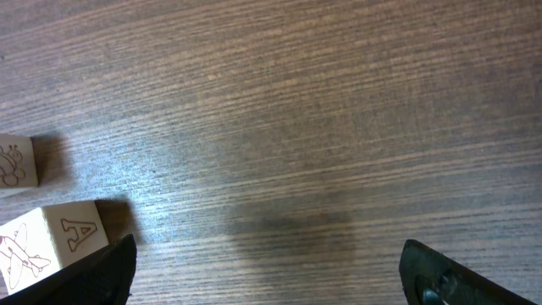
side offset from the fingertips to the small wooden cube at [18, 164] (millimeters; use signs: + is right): -132
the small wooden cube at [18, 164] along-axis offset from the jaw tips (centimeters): 5.5
